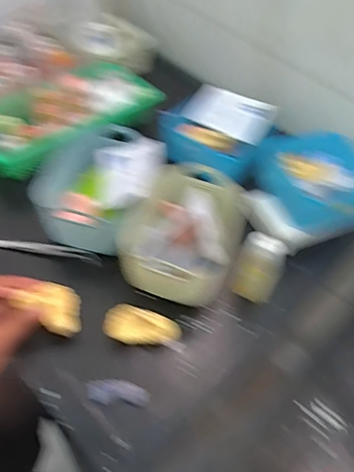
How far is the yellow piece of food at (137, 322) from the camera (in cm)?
47.2
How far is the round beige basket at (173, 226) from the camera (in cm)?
53.4
